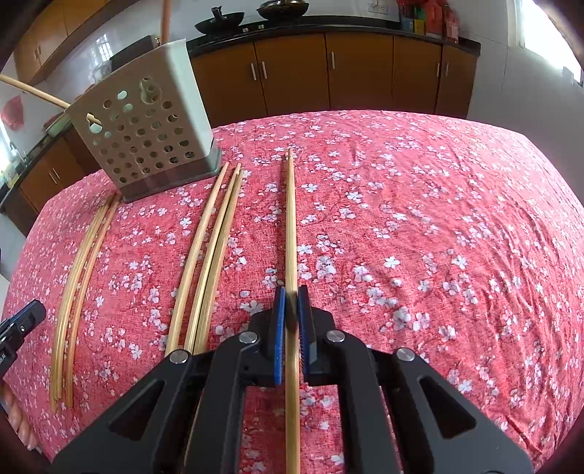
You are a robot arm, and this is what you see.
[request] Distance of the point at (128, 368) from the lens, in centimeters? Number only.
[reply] 10
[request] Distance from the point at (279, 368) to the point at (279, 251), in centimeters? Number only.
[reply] 9
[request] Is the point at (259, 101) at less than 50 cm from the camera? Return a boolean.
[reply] False
